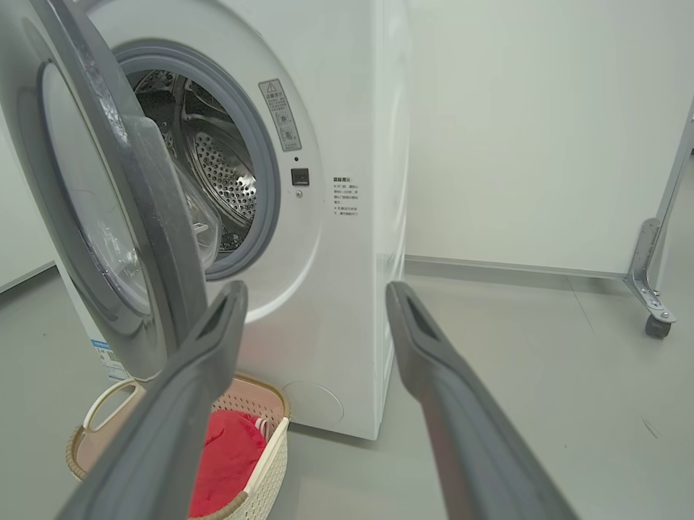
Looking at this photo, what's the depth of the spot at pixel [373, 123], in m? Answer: 0.378 meters
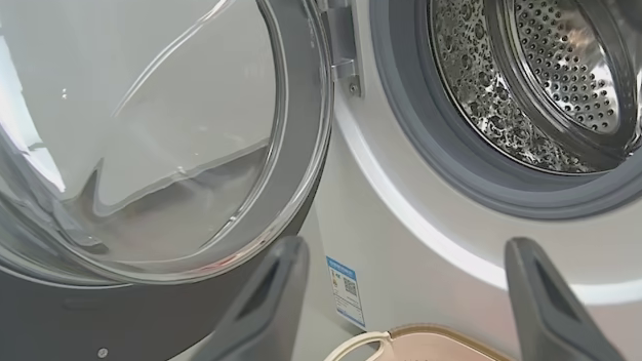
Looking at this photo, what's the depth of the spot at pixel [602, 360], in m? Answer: 0.070 meters
